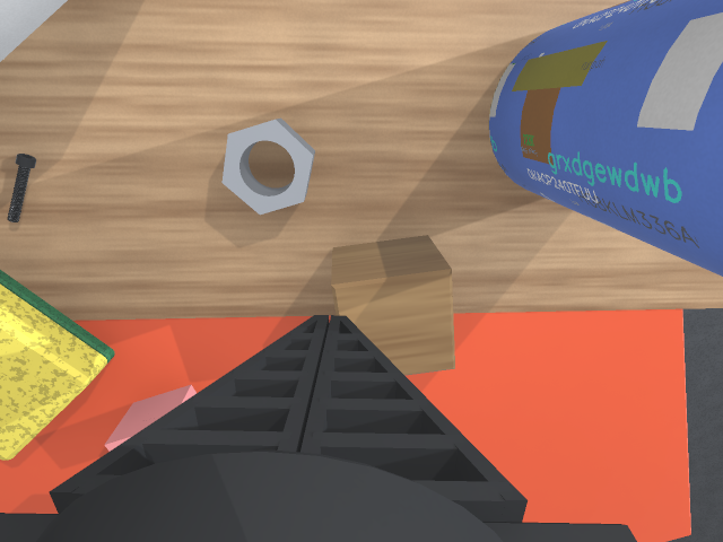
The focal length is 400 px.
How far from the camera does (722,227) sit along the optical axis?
6.9cm

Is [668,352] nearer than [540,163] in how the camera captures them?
No

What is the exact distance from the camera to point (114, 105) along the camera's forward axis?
0.523ft

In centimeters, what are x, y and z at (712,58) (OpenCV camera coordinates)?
(5.9, -3.6, 6.8)

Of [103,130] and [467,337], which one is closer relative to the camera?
[103,130]

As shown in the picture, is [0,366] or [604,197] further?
[0,366]

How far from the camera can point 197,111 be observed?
0.162 metres

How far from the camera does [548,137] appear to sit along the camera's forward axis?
0.119 metres

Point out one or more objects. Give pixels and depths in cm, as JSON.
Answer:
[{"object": "bolt", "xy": [20, 185], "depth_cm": 16.5}, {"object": "cube", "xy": [399, 300], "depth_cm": 14.9}, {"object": "nut", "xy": [244, 176], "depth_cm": 16.0}, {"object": "can", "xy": [624, 122], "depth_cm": 8.7}]

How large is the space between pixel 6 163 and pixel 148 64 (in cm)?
7.3

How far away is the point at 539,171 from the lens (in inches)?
5.23

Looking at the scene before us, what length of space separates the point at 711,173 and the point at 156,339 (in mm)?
214

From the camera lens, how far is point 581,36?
115 millimetres

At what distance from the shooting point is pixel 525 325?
0.686 feet

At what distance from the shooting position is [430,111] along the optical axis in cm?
16.6

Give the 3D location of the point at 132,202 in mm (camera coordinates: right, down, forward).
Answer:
(-98, -29, 174)

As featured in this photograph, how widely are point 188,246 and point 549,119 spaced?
152 millimetres
